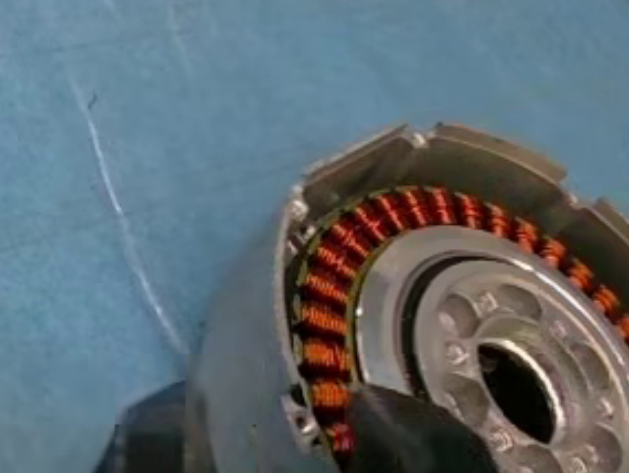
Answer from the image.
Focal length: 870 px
Going straight from the surface at (367, 429) to the motor housing at (486, 387) covers 4 cm.
The picture puts the motor housing at (486, 387) at a depth of 13 cm.
The surface at (285, 5) sits 21 cm from the camera.
The surface at (555, 164) is at a depth of 16 cm.
Judging by eye, the surface at (577, 89) is 27 cm from the camera.
The estimated distance from the surface at (555, 164) to the surface at (210, 155) is 6 cm.
